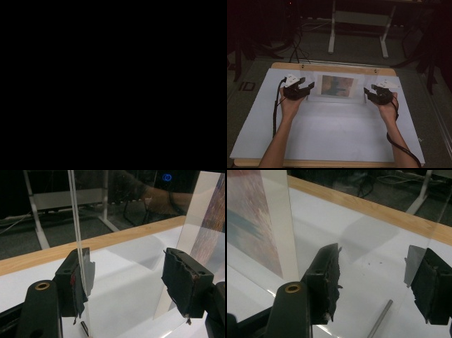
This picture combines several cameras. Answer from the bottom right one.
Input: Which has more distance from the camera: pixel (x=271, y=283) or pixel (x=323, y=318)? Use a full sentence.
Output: Ranking pixel (x=323, y=318) and pixel (x=271, y=283) by depth, the farther comes out as pixel (x=271, y=283).
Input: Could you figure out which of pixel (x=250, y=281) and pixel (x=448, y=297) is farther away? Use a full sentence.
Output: Of pixel (x=250, y=281) and pixel (x=448, y=297), the more remote from the camera is pixel (x=250, y=281).
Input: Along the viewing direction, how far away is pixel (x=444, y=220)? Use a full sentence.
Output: The depth of pixel (x=444, y=220) is 140.1 cm.
